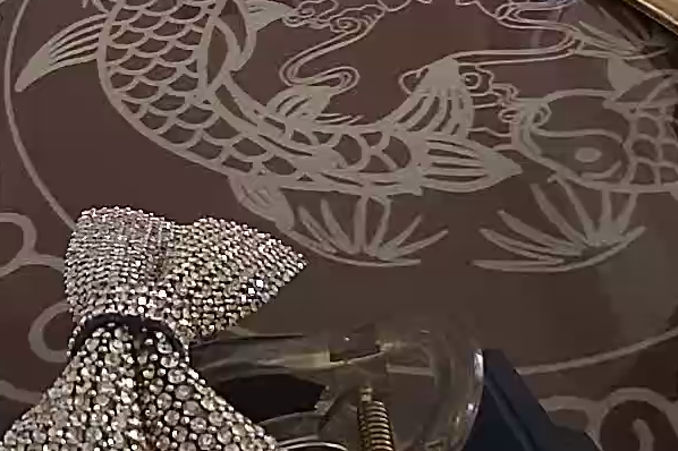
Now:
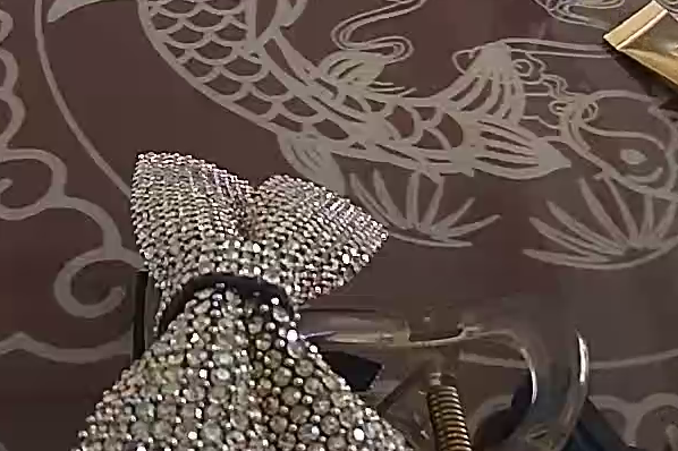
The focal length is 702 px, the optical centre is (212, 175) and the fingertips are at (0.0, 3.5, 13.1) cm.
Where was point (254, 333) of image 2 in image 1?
[141, 365]
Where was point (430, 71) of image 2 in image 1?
[376, 97]
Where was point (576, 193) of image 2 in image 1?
[528, 198]
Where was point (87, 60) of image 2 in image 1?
[52, 125]
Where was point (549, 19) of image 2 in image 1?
[498, 28]
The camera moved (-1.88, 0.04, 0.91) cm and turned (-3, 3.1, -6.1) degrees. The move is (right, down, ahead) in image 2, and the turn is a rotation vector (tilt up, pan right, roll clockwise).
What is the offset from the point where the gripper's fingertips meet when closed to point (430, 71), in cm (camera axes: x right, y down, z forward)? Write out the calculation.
Same point in image 1: (376, 97)
Lens distortion: small
With the camera's turn undone = (376, 97) rotated by (3, -3.1, 6.1) degrees = (347, 77)
Shift in x = 347 - 430 = -83 px
Pixels from centre = 347 - 212 = 135 px
Depth = (focal length * move right - pixels from centre * move ahead) / shift = (702 * (-1.88) - 135 * 0.91) / (-83) = (-1319.76 - 122.85) / (-83) = -1442.61 / (-83) = 17.4 cm
Right of the camera ≈ 5.6 cm
Down from the camera ≈ -2.7 cm
From the fingertips = (right, down, depth) - fingertips = (5.6, -2.7, 17.4) - (0.0, 3.5, 13.1) = (5.6, -6.2, 4.3) cm
Between the fingers? no
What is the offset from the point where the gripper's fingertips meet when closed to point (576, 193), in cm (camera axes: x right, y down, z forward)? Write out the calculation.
Same point in image 1: (528, 198)
Lens distortion: too large to triangulate
Estimated depth ≈ 14.4 cm
Right of the camera ≈ 8.3 cm
Down from the camera ≈ 0.4 cm
From the fingertips = (right, down, depth) - fingertips = (8.3, 0.4, 14.4) - (0.0, 3.5, 13.1) = (8.3, -3.1, 1.3) cm
Between the fingers? no
